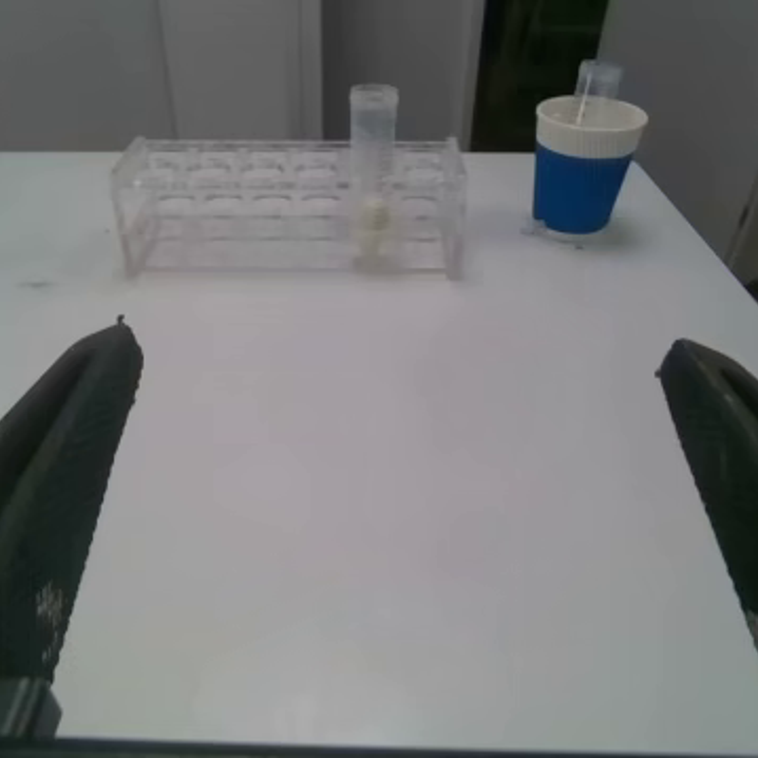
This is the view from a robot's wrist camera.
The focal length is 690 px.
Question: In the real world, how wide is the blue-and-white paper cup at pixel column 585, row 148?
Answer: The blue-and-white paper cup at pixel column 585, row 148 is approximately 2.5 inches in width.

